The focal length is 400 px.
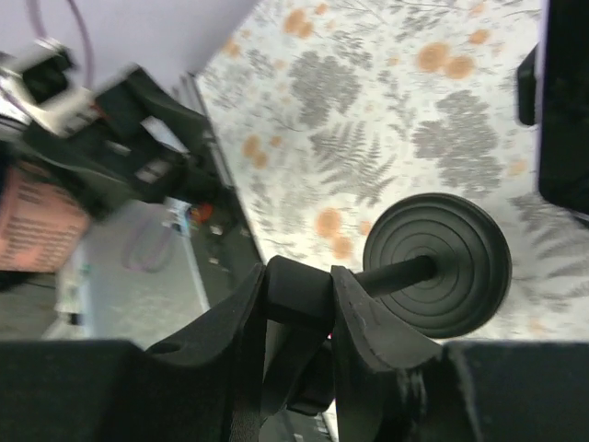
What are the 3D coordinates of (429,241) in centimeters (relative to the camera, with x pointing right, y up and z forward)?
(10.1, -1.5, 29.5)

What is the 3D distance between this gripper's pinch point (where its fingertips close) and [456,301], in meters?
0.176

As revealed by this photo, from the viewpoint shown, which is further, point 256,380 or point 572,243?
point 572,243

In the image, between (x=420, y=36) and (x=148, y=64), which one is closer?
(x=420, y=36)

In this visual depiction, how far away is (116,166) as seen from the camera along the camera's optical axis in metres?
0.380

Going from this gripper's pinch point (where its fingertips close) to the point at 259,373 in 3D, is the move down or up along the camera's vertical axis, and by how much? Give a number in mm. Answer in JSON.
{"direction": "down", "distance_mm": 21}

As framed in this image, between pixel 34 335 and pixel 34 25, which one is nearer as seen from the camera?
pixel 34 25

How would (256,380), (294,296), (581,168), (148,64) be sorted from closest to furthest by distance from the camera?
(256,380)
(294,296)
(581,168)
(148,64)

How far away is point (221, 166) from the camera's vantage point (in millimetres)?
678

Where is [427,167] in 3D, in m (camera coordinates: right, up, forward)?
(0.150, 0.061, 0.447)

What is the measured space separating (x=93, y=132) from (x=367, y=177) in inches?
12.06

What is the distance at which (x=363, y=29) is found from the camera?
556 mm

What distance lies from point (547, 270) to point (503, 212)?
0.219 ft

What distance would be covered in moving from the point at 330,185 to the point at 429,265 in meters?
0.258

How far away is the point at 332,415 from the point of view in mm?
444

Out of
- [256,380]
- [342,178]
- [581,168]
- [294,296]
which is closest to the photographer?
[256,380]

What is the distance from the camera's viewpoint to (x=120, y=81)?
0.395 m

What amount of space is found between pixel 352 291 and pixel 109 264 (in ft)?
2.746

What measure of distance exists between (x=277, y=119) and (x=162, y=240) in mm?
315

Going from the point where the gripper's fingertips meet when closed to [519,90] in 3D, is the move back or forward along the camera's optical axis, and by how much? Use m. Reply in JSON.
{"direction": "forward", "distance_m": 0.045}

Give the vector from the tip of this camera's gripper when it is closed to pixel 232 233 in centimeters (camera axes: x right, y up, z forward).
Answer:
(-9.9, 0.1, 47.1)

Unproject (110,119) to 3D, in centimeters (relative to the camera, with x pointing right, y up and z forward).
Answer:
(-17.7, 9.8, 38.7)

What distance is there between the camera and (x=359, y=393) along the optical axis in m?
0.070

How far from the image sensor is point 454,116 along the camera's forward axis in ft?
1.448

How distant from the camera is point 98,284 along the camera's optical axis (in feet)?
2.803

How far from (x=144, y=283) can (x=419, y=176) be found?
541mm

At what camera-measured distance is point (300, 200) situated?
1.815 ft
